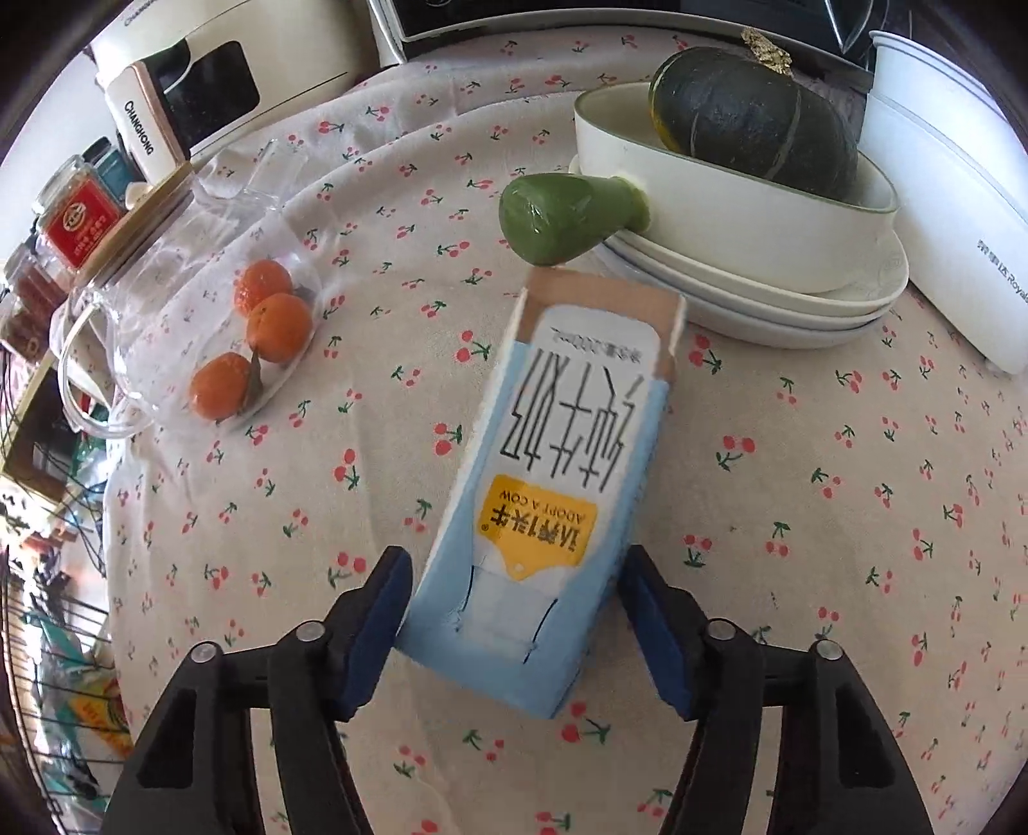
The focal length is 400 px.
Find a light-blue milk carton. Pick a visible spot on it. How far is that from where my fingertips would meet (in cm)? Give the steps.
Where the fingertips would meet: pixel (519, 560), depth ~ 12.9 cm
Light-blue milk carton: pixel (566, 437), depth ~ 9.8 cm
Ahead = object depth - fingertip depth = 9.8 - 12.9 = -3.1 cm
Right of the fingertips ~ 1.1 cm
Down from the fingertips ~ -4.0 cm
Total distance = sqrt(ahead**2 + right**2 + down**2) = sqrt((-3.1)**2 + 1.1**2 + (-4.0)**2) = 5.2 cm
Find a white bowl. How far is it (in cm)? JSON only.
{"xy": [739, 212], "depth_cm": 9.1}
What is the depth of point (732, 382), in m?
0.139
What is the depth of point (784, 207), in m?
0.081
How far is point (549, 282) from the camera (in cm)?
10.7
